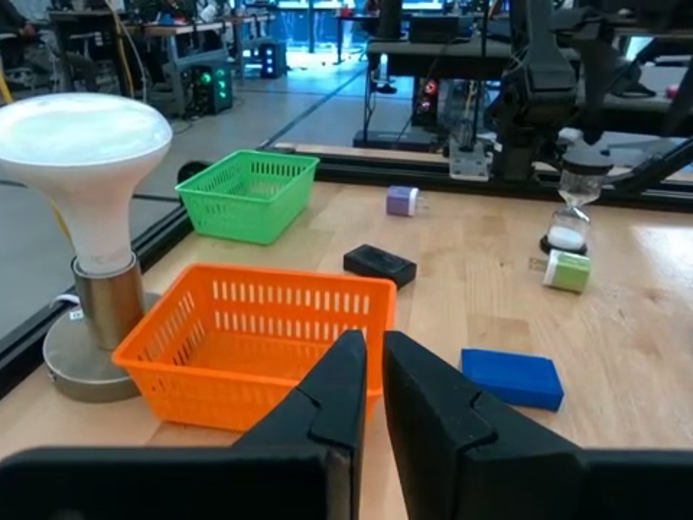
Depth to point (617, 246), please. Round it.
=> approximately 0.5m
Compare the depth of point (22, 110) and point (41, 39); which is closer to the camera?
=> point (22, 110)
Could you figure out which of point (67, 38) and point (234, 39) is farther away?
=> point (234, 39)
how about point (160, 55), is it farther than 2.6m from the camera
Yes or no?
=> yes
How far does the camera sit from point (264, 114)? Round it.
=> approximately 3.8m
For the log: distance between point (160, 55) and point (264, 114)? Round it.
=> approximately 0.9m
